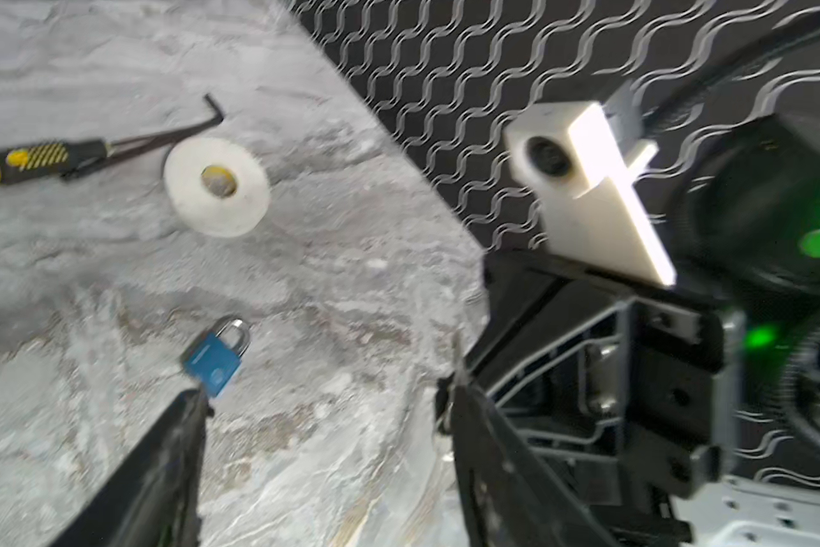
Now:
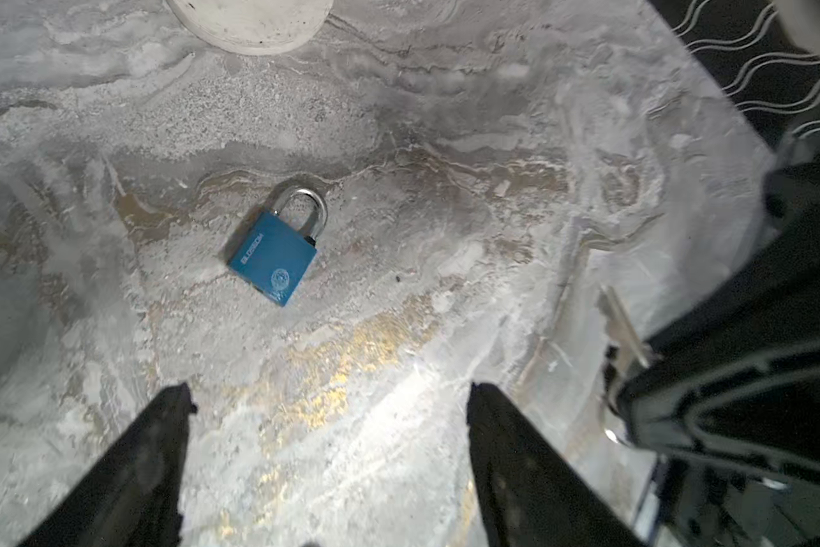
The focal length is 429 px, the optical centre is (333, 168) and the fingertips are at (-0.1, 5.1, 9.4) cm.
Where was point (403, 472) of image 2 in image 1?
[285, 534]
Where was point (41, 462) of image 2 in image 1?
[39, 488]
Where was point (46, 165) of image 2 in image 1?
[79, 289]
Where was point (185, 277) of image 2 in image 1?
[153, 371]
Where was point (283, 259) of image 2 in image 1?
[220, 363]
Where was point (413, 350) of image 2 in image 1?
[299, 443]
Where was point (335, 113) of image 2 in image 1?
[261, 277]
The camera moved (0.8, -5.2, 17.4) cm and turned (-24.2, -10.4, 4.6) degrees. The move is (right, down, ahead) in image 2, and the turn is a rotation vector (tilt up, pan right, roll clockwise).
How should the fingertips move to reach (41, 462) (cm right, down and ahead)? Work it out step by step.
Match in image 1: (39, 488)
Lens distortion: small
Corrected for the turn = (39, 488) rotated by (24.2, 10.4, -4.6) degrees = (195, 262)
Shift in y = 262 - 462 = -200 px
Pixels from centre = 262 - 168 = 94 px
Depth = (focal length * move down - pixels from centre * move ahead) / shift = (429 * (-5.2) - 94 * 17.4) / (-200) = (-2230.8 - 1635.6) / (-200) = -3866.4 / (-200) = 19.3 cm
Right of the camera ≈ -13.1 cm
Down from the camera ≈ 12.4 cm
From the fingertips = (right, down, depth) - fingertips = (-13.1, 12.4, 19.3) - (-0.1, 5.1, 9.4) = (-13.0, 7.3, 9.9) cm
Would closing now pinch that exact spot? no
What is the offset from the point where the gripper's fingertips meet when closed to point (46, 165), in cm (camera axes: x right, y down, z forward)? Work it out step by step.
Match in image 1: (79, 289)
Lens distortion: small
Corrected for the turn = (79, 289) rotated by (24.2, 10.4, -4.6) degrees = (184, 117)
Shift in x = 184 - 46 = 138 px
Pixels from centre = 184 - 333 = -149 px
Depth = (focal length * move right - pixels from centre * move ahead) / shift = (429 * 0.8 - (-149) * 17.4) / 138 = (343.2 - (-2592.6)) / 138 = 2935.8 / 138 = 21.3 cm
Right of the camera = (x - centre x) * depth / focal length = (46 - 333) * 21.3 / 429 = -14.2 cm
Down from the camera = (y - centre y) * depth / focal length = (165 - 168) * 21.3 / 429 = -0.1 cm
From the fingertips = (right, down, depth) - fingertips = (-14.2, -0.1, 21.3) - (-0.1, 5.1, 9.4) = (-14.1, -5.2, 11.9) cm
Would closing now pinch that exact spot? no
